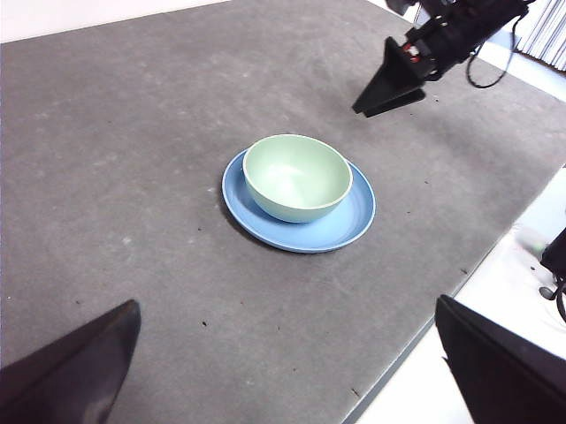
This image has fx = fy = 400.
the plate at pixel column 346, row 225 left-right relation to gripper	right
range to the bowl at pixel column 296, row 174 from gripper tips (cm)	44.6
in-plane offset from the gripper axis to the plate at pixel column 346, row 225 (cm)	right by 7.1 / down by 12.4
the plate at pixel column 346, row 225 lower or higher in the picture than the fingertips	higher
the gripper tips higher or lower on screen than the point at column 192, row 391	higher
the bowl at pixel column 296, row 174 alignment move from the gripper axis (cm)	right by 0.9 / down by 7.5
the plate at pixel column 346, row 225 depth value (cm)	51.1
